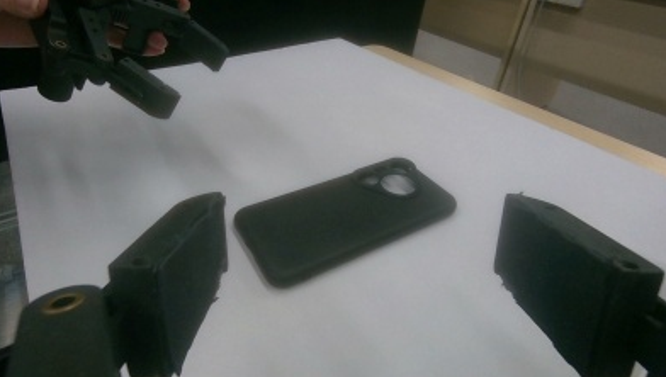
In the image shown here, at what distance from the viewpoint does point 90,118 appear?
389 mm

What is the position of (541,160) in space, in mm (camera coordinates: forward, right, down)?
(376, 211, -28)

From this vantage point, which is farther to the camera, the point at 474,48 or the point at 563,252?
the point at 474,48

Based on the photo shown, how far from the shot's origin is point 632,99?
4.558 ft

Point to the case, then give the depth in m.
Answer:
(342,219), 0.278 m

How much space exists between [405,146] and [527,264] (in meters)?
0.300

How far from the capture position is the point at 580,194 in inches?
13.07

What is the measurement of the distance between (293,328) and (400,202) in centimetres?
13.3

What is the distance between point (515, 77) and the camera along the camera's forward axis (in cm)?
169.2

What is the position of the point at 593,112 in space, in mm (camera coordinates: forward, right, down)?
(1528, 1076, -312)

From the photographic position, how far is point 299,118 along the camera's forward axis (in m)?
0.416

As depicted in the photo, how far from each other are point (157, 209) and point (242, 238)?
0.247 ft

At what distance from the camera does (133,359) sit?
6.7cm

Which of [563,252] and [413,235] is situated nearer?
[563,252]

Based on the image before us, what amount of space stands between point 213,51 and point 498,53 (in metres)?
1.703

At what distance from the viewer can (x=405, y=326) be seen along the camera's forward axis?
0.709ft

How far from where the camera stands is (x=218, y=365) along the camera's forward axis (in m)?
0.191

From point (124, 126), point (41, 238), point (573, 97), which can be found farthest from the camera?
point (573, 97)
